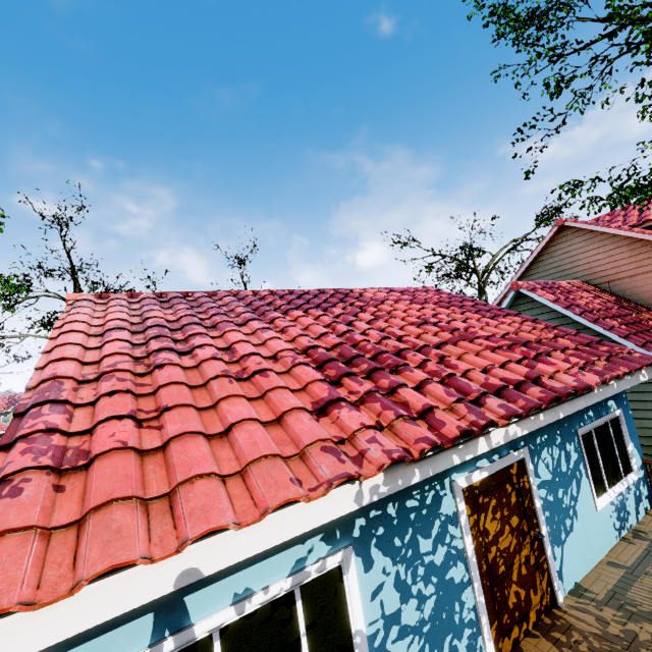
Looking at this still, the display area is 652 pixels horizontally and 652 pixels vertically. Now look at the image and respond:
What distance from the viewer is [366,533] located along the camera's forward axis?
11.5 feet

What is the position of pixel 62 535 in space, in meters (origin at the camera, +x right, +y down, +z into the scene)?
(-1.72, 1.37, 2.13)

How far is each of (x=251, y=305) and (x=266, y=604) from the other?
549 cm

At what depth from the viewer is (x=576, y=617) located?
451 cm

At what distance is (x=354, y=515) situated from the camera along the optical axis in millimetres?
3465

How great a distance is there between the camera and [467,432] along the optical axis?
11.5 feet

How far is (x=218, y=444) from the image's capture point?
3.07 metres

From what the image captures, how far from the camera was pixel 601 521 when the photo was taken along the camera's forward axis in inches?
227

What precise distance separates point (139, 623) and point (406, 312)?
7100 millimetres

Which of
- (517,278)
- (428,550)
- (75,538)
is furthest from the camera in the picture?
(517,278)

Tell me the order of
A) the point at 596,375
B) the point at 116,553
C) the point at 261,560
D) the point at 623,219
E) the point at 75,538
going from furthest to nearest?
the point at 623,219
the point at 596,375
the point at 261,560
the point at 75,538
the point at 116,553

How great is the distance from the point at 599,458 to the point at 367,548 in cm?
544

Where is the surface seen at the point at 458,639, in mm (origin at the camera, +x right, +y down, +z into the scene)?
(1557, 3669, 3818)

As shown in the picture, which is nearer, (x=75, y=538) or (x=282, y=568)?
(x=75, y=538)

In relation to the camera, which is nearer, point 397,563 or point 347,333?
point 397,563

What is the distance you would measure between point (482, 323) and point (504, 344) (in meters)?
1.20

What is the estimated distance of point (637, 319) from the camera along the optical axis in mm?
10812

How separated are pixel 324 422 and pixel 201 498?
151cm

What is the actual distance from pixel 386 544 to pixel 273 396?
204cm

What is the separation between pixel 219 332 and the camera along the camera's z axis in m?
5.54

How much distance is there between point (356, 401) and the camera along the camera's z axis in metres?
4.04

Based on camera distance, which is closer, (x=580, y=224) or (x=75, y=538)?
(x=75, y=538)

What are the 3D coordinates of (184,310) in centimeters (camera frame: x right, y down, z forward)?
(-268, -30, 619)
